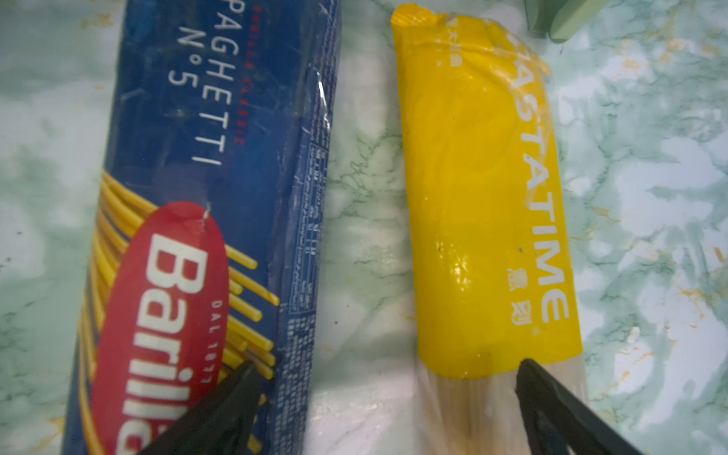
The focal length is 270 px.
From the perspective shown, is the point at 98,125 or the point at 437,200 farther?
the point at 98,125

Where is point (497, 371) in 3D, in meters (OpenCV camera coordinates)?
(0.053, 0.054, 0.103)

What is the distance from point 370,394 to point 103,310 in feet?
0.348

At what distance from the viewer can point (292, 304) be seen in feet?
0.344

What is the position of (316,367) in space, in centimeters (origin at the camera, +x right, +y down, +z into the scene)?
(-2.1, 6.2, 13.0)

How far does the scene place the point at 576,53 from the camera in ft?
0.497

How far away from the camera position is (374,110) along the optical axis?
13.9cm

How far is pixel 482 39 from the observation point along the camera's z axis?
11.4 centimetres

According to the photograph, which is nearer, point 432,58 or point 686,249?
point 432,58

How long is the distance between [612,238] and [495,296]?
105 mm

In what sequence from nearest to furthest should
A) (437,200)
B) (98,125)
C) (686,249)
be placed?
1. (437,200)
2. (98,125)
3. (686,249)

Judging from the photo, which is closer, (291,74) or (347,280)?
(291,74)

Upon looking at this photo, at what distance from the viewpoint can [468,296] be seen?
4.13 inches

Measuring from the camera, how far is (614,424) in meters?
0.141

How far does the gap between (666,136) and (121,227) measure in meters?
0.284

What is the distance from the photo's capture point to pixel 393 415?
13.2 centimetres

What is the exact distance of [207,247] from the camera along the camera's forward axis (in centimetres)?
9.3

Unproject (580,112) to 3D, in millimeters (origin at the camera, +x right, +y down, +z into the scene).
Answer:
(132, -66, 150)

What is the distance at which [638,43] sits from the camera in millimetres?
156

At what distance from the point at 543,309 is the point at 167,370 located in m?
0.136

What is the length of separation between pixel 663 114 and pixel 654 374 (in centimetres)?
15.4

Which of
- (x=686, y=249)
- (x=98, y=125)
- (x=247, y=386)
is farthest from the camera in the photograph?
(x=686, y=249)

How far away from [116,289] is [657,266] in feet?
0.857
